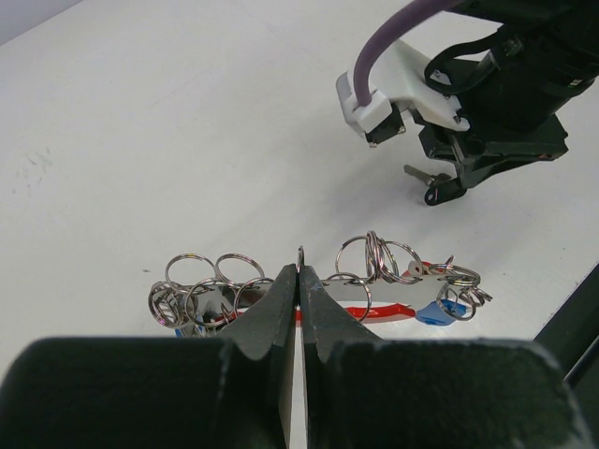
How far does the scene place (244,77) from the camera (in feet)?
1.41

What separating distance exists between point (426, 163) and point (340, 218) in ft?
0.34

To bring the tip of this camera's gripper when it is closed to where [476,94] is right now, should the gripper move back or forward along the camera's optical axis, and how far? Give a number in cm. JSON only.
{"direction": "forward", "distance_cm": 7.8}

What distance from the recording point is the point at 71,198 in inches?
14.81

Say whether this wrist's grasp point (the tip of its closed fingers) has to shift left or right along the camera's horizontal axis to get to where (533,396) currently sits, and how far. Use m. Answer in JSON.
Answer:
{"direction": "right", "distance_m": 0.021}

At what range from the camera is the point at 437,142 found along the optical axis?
0.24 meters

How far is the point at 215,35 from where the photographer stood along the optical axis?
464mm

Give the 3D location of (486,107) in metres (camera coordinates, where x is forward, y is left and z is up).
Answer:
(0.229, -0.116, 0.077)

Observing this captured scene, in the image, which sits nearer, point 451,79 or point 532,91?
point 532,91

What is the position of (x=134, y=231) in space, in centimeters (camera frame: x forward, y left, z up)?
(35.4, 16.2, -0.1)

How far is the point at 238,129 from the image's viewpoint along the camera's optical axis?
1.297 ft

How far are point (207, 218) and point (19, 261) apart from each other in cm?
18.7

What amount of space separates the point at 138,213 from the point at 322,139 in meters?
0.20

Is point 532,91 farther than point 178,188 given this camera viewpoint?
No

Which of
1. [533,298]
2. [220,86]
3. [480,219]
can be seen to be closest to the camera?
[533,298]

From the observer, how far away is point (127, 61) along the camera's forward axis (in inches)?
18.00

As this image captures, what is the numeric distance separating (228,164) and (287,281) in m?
0.28

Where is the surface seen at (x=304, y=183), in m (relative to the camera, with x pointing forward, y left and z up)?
(0.359, -0.003, 0.045)

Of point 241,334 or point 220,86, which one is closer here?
point 241,334

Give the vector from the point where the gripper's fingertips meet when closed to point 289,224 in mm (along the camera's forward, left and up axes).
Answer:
(193, 9, 22)

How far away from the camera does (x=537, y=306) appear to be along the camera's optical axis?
11.56 inches

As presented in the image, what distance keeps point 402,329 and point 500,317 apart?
0.258 ft

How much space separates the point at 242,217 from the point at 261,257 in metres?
0.05

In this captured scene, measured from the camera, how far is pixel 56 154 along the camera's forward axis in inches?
15.86

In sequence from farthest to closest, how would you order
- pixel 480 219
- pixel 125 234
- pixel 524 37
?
pixel 125 234, pixel 480 219, pixel 524 37

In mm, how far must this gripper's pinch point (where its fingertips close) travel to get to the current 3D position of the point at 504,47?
176

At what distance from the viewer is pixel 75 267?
0.34 m
